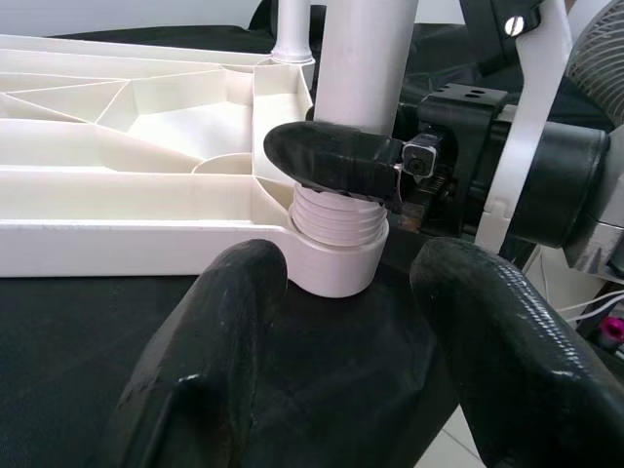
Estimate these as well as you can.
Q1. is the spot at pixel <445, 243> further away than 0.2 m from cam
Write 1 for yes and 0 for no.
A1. 0

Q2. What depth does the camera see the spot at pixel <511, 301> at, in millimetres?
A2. Approx. 65 mm

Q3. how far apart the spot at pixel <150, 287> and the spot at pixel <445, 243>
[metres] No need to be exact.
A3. Approx. 0.17 m

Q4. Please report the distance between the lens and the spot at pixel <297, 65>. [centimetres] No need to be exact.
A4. Approx. 41 cm

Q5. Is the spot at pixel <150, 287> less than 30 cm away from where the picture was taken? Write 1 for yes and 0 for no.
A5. 1

